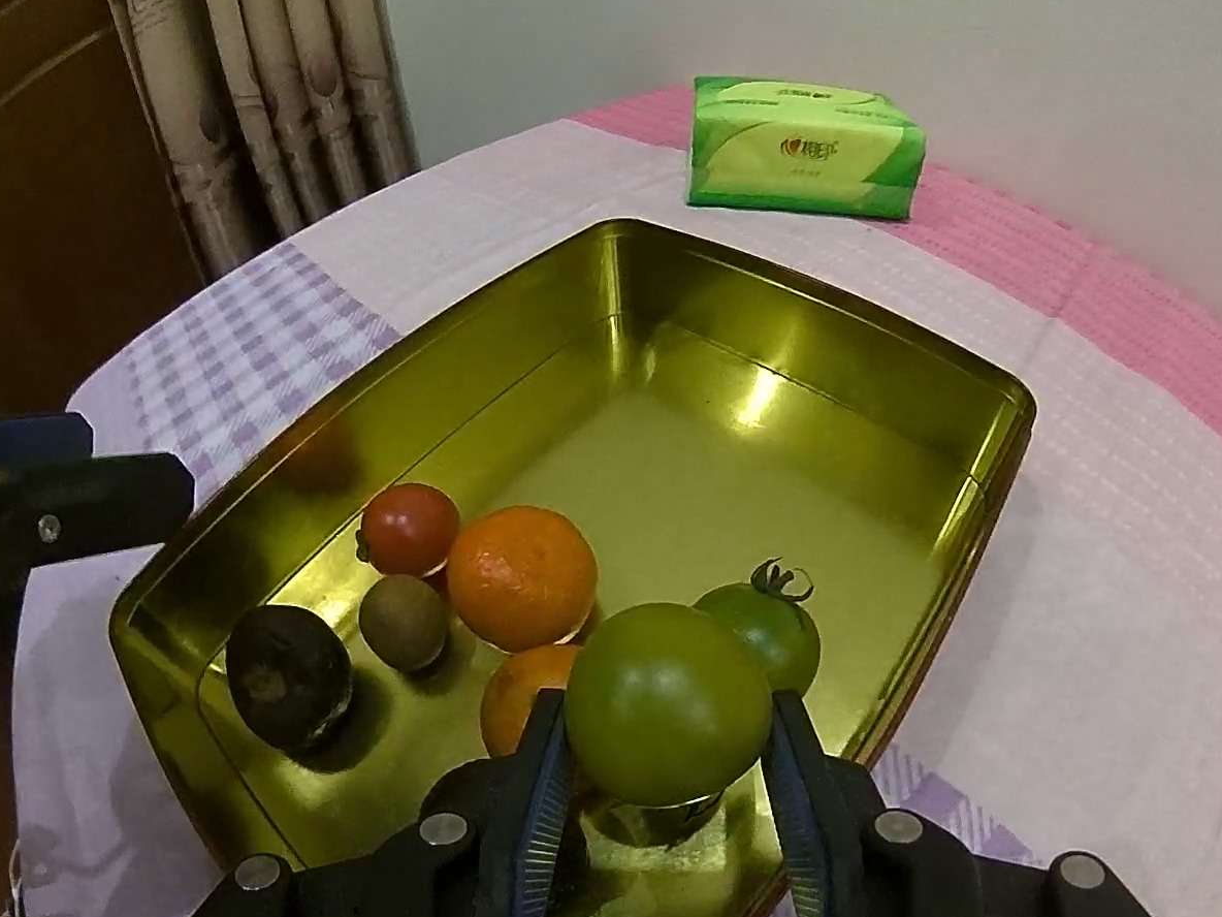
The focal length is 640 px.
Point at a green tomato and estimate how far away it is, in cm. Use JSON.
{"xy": [666, 697], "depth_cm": 10.0}
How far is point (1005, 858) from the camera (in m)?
0.136
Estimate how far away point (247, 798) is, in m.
0.142
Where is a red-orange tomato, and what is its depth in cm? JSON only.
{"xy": [408, 529], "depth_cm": 17.2}
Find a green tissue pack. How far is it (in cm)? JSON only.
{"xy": [769, 143], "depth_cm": 29.4}
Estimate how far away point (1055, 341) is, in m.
0.263
